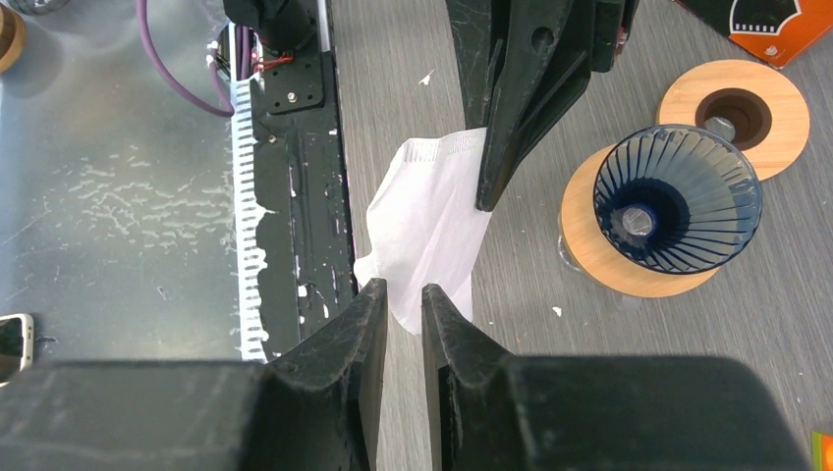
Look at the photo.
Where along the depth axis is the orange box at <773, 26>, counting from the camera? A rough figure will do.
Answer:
375 mm
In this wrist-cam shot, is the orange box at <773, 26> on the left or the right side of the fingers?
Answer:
Right
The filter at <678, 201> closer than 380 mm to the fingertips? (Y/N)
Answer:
Y
